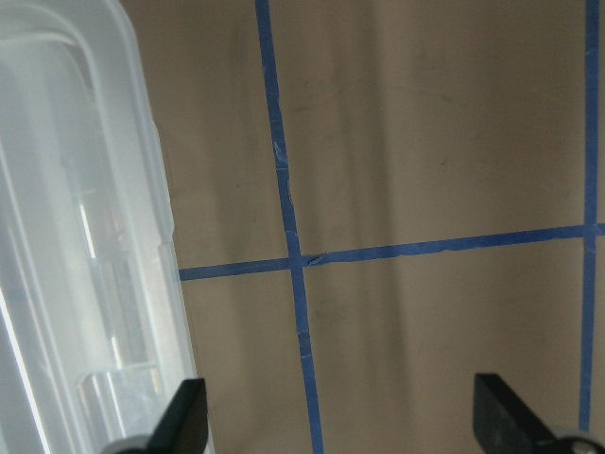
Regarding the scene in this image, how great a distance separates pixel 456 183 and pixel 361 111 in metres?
0.093

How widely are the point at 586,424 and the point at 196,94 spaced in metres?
0.434

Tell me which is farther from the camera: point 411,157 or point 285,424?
point 285,424

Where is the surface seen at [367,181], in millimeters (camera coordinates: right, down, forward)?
(49, -36, 343)

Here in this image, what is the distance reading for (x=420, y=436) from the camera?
0.393 metres

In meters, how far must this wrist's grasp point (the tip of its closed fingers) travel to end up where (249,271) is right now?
0.209

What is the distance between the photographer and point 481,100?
1.077ft

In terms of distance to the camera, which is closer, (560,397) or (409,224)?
(409,224)

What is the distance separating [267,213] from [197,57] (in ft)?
0.417

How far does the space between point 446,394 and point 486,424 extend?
271mm

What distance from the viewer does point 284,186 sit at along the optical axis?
0.345 metres

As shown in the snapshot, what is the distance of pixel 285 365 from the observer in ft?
1.242

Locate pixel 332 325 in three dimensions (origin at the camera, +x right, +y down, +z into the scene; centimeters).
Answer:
(2.3, 8.3, 37.0)

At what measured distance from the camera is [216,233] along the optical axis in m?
0.353

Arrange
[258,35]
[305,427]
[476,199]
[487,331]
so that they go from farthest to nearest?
[305,427], [487,331], [476,199], [258,35]

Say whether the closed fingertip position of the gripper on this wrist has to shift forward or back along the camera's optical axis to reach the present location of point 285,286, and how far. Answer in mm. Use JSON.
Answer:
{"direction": "forward", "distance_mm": 203}

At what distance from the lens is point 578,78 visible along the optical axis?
0.323 m

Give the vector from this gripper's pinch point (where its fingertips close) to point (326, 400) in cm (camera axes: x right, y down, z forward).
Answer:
(0.8, 9.5, 22.6)

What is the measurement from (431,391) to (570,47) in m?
0.293

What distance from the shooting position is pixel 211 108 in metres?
0.332

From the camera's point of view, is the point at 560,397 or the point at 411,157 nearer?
the point at 411,157

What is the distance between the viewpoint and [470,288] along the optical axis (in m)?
0.361

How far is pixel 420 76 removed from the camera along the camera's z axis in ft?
1.066

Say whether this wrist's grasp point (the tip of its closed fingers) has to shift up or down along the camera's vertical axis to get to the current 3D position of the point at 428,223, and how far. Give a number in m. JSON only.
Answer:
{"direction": "up", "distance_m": 0.060}

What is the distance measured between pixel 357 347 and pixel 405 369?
46 mm

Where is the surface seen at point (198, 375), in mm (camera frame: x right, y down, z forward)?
(-92, 129, 382)

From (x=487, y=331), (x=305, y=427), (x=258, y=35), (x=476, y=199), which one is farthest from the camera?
(x=305, y=427)
